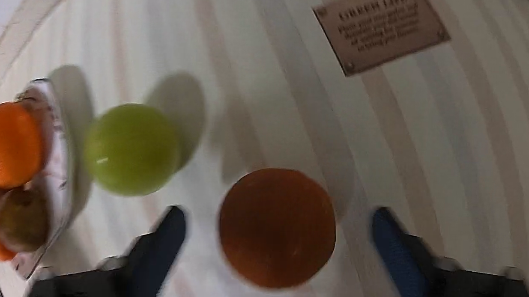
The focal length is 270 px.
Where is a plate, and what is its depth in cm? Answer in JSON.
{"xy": [61, 121], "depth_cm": 15.4}
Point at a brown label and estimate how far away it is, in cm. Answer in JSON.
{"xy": [383, 27], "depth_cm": 13.8}
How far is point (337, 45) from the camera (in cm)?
14.3
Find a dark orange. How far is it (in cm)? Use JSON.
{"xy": [278, 228], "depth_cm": 9.6}
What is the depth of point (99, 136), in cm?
11.1
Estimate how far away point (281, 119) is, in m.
0.147
